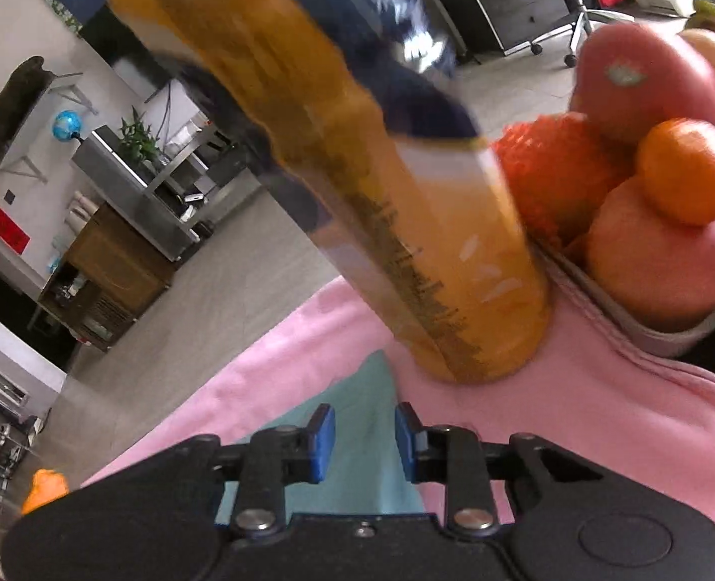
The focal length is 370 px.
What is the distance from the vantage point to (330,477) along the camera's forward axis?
0.200 meters

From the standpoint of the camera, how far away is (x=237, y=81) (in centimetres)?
10.0

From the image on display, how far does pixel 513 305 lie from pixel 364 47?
5.00 inches

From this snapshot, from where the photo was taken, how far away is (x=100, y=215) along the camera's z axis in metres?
1.659

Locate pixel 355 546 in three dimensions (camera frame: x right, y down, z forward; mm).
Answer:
(-1, 39, 48)

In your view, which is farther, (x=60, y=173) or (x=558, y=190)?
(x=60, y=173)

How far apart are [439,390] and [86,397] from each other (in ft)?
8.318

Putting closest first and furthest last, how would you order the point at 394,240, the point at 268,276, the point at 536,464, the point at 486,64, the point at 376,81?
the point at 536,464 < the point at 376,81 < the point at 394,240 < the point at 268,276 < the point at 486,64

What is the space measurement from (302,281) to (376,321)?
2.969ft

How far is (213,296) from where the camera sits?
1491 millimetres

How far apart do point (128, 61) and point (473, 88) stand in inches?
70.17

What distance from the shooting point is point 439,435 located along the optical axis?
92mm

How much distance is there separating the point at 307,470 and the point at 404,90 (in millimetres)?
117

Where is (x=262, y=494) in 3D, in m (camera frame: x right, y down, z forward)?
(-0.018, 0.037, 0.060)

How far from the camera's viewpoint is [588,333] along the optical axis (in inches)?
6.51

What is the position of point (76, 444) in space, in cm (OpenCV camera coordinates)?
(-166.3, 84.5, 159.5)

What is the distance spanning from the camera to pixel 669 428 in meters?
0.114

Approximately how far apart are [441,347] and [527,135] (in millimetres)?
126

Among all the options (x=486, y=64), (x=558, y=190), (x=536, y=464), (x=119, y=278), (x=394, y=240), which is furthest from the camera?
(x=119, y=278)

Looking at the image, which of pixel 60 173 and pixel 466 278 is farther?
pixel 60 173

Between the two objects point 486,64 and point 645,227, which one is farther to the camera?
point 486,64

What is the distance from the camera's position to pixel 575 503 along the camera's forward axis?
0.168 ft

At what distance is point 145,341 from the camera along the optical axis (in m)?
1.695
